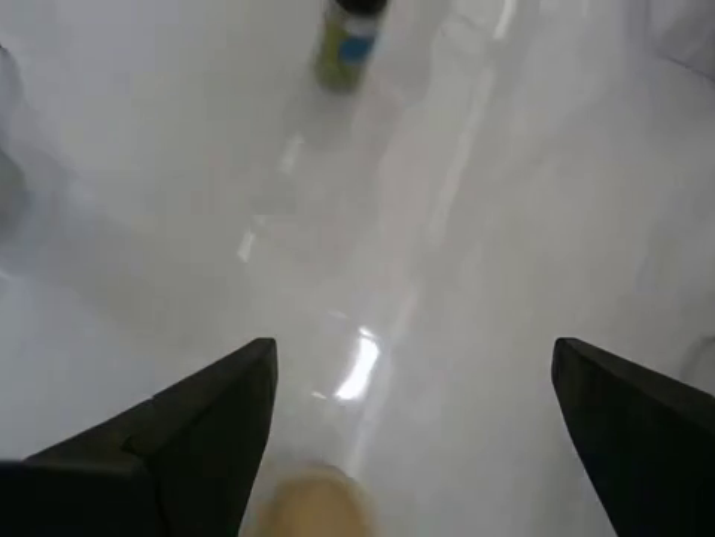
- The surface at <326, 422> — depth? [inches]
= 12.8
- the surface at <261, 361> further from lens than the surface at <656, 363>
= no
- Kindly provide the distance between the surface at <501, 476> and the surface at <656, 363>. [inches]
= 6.6
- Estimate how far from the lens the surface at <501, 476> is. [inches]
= 13.4
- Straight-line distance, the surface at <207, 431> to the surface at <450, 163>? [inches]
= 14.1
